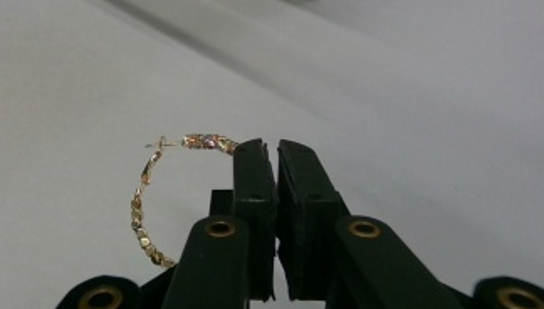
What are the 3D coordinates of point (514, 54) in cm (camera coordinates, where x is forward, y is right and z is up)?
(21.8, 13.7, 5.7)

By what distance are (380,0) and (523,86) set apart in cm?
9.8

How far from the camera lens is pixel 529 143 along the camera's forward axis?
0.19 m

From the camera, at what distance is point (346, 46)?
22.4cm

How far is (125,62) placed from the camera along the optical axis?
0.717 ft

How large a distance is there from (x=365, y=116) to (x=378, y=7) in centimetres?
8.9

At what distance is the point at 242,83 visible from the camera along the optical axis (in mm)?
209

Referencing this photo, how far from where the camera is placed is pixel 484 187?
0.581ft

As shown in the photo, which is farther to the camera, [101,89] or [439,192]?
[101,89]

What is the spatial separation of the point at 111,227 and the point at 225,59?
0.381ft

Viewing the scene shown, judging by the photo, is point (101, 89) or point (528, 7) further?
point (528, 7)

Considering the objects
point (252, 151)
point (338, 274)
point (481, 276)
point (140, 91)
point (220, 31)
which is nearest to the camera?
point (338, 274)

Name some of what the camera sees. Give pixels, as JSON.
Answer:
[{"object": "thin gold beaded hoop earring", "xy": [151, 197]}]

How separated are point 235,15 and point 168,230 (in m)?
0.15

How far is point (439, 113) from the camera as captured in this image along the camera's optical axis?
0.20m

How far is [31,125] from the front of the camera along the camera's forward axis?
19.6 centimetres

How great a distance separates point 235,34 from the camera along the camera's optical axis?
0.23m

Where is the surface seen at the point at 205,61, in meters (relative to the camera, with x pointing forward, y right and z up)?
(0.219, -0.041, 0.057)
